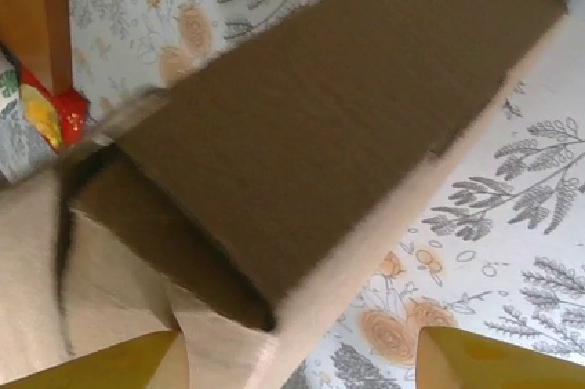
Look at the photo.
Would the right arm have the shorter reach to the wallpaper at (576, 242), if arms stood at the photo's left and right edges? yes
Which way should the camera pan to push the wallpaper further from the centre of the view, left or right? left
